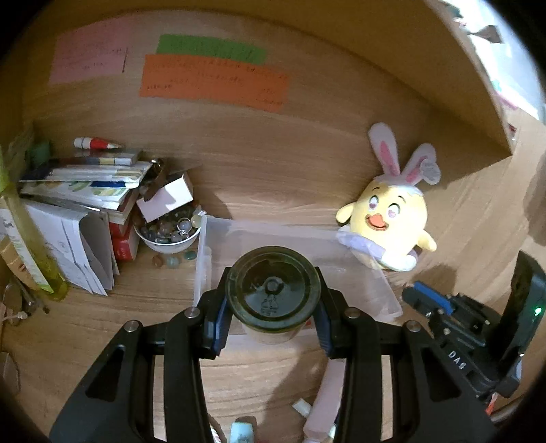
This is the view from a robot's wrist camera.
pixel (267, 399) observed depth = 172 millimeters
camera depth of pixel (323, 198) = 413 millimeters
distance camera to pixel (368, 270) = 305 millimeters
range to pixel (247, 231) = 301 millimeters
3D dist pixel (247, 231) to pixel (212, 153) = 129 millimeters
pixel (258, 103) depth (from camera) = 263 millimeters
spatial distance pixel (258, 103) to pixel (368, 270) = 304 millimeters
